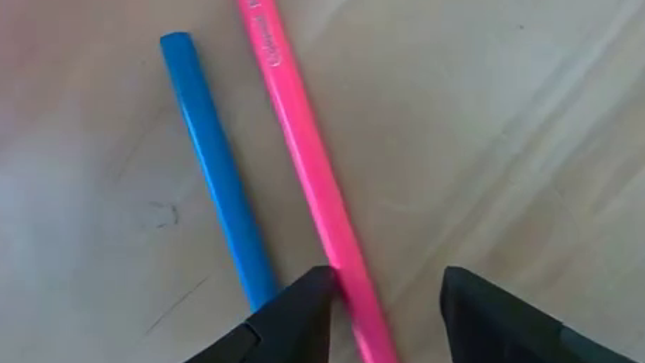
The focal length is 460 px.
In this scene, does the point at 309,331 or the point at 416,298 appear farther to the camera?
the point at 416,298

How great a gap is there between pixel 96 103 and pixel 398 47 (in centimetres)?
7.4

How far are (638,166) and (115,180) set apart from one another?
4.95 inches

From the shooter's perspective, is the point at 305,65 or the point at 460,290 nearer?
the point at 460,290

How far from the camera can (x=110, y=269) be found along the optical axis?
11.8 cm

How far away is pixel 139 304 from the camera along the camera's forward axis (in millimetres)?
117

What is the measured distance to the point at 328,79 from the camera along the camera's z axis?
0.358ft

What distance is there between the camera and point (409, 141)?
4.22 inches

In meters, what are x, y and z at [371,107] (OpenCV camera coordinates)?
(0.012, -0.017, 0.108)

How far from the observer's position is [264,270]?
0.109 meters

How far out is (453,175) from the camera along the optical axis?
0.349 ft

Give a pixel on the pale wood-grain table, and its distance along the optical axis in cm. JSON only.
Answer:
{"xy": [604, 121], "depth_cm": 10.1}

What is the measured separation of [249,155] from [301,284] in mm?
36

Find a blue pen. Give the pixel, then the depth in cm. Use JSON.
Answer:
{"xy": [218, 177], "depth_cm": 10.9}

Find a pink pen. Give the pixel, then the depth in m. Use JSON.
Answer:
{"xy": [309, 185], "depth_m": 0.108}

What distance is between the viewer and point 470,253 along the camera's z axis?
10.6cm

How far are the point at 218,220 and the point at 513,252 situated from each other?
0.072 metres

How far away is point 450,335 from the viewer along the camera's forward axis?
0.095 metres

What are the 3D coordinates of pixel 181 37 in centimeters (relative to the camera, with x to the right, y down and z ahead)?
(-3.2, -3.3, 11.0)
